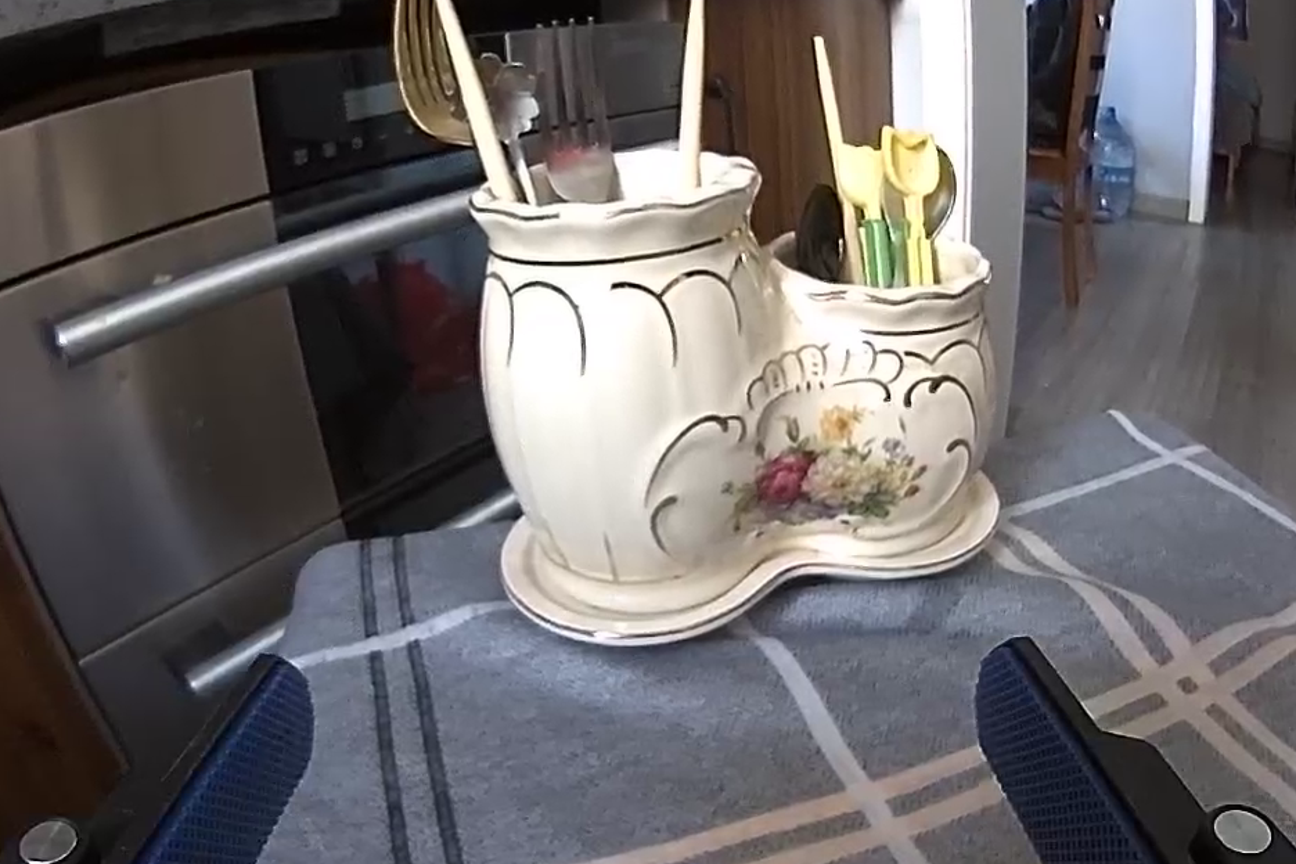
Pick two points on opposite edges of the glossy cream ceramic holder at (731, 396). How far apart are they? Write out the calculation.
Physical size ≈ 15.9 cm
Opposite edges: (485, 408), (990, 351)
Size in pixels = √((990 - 485)² + (408 - 351)²) = 508 px
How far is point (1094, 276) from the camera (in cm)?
223.2
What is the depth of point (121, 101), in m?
0.352
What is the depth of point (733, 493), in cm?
25.1
